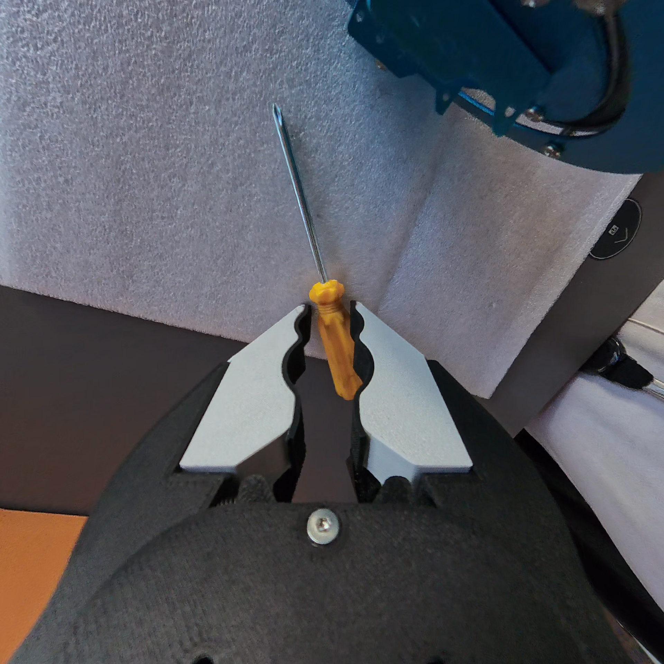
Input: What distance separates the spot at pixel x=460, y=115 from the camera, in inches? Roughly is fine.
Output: 5 in
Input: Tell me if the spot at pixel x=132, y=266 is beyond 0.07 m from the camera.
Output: Yep
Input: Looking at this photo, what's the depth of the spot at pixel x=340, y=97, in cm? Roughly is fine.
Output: 12 cm
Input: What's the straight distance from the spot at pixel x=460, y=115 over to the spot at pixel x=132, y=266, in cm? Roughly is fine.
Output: 17 cm
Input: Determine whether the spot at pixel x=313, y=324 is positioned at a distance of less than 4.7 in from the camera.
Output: Nope
